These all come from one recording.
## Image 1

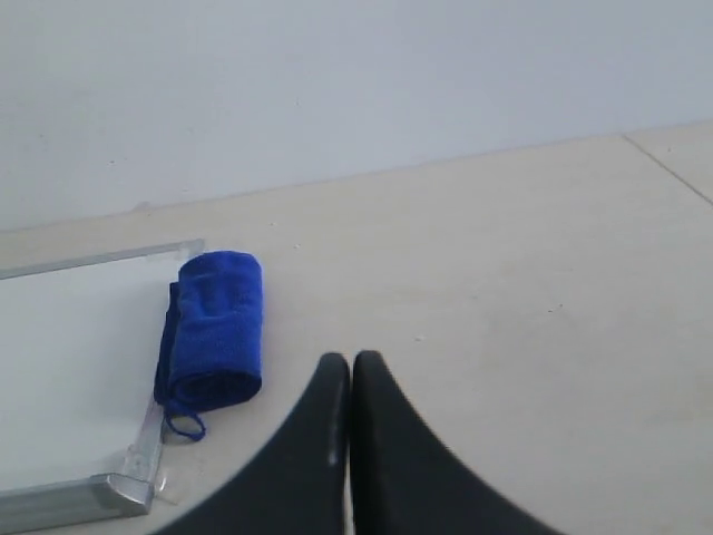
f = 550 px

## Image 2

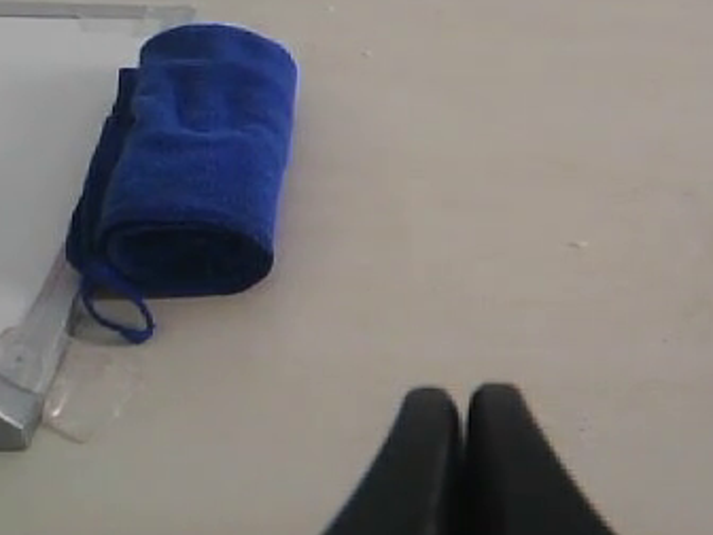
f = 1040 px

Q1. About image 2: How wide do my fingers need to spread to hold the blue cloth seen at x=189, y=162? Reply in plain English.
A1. Probably around 81 mm.

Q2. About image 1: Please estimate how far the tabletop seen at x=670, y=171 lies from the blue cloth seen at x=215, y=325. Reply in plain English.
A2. I get 495 mm.

